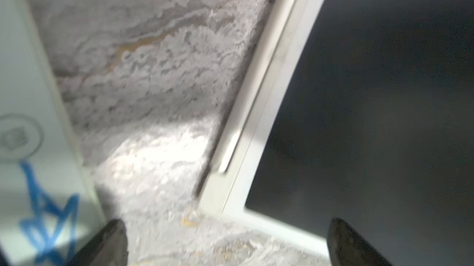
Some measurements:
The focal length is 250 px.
What direction, left or right, puts the gripper in line with the tablet at column 432, row 78? -> right
how far do the fingers have to go forward to get to the tablet at column 432, row 78
Give it in m. -> 0.049 metres
